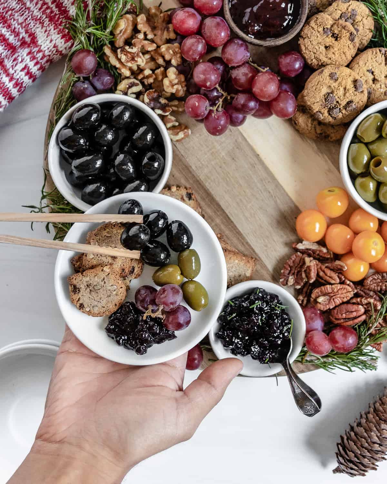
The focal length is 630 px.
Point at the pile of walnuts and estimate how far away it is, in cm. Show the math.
Position in the image: (150, 66)
Endpoints: (131, 14), (178, 141)
Apparent size = √((178 − 131)² + (141 − 14)²) = 135 px
Actual size ≈ 11.6 cm
Distance from the camera = focal length × actual size ÷ apparent size = 630 × 11.6 ÷ 135 = 54.1 cm
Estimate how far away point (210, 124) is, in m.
0.536
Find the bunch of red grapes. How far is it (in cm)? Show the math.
Position in the image: (91, 72)
Endpoints: (81, 49), (95, 94)
Apparent size = √((95 − 81)² + (94 − 49)²) = 47 px
Actual size ≈ 4.0 cm
Distance from the camera = focal length × actual size ÷ apparent size = 630 × 4.0 ÷ 47 = 53.6 cm
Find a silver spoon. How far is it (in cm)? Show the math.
Position in the image: (301, 389)
Endpoints: (288, 339), (313, 415)
Apparent size = √((313 − 288)² + (415 − 339)²) = 80 px
Actual size ≈ 6.8 cm
Distance from the camera = focal length × actual size ÷ apparent size = 630 × 6.8 ÷ 80 = 53.5 cm
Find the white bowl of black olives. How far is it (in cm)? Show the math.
Position in the image: (109, 150)
Endpoints: (49, 164), (169, 136)
Apparent size = √((169 − 49)² + (164 − 136)²) = 123 px
Actual size ≈ 10.2 cm
Distance from the camera = focal length × actual size ÷ apparent size = 630 × 10.2 ÷ 123 = 52.2 cm
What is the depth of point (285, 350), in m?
0.538
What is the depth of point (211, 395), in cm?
47.5
